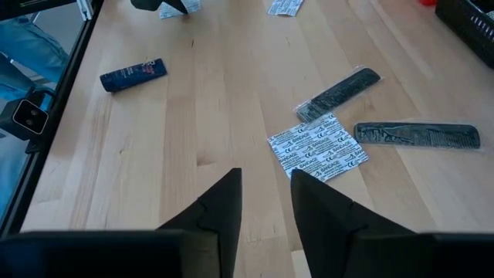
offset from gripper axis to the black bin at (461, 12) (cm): right 27.7 and up 9.4
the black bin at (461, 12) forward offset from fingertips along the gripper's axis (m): 0.274
